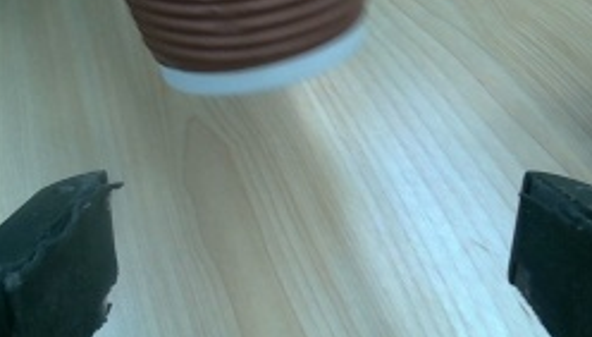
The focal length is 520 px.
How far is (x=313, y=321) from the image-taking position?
181 mm

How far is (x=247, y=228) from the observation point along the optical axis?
202mm

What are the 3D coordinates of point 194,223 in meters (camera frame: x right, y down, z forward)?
(-0.041, 0.022, 0.206)

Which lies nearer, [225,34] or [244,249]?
[225,34]

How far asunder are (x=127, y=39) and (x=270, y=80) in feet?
0.541

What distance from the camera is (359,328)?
0.178 meters

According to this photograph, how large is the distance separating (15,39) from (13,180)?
0.302 ft

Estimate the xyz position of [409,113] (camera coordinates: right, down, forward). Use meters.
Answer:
(0.047, -0.023, 0.217)

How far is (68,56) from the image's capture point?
0.262 m

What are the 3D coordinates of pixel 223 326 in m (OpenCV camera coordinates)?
(-0.026, 0.056, 0.184)

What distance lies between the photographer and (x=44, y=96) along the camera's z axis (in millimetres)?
252

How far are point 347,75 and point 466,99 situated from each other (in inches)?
2.02

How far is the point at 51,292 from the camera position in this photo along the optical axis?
2.68 inches

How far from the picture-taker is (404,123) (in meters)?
0.215

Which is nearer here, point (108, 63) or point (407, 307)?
point (407, 307)

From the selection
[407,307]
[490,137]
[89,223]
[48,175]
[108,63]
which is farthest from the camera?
[108,63]

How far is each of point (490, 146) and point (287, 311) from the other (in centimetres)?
10.0

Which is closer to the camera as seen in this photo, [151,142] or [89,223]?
[89,223]

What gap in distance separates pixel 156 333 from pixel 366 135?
0.369 ft

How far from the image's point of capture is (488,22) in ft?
0.771

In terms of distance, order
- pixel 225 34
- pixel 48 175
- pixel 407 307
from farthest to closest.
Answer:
pixel 48 175 → pixel 407 307 → pixel 225 34

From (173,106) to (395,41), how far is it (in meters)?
0.105

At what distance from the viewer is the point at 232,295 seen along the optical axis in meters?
0.190
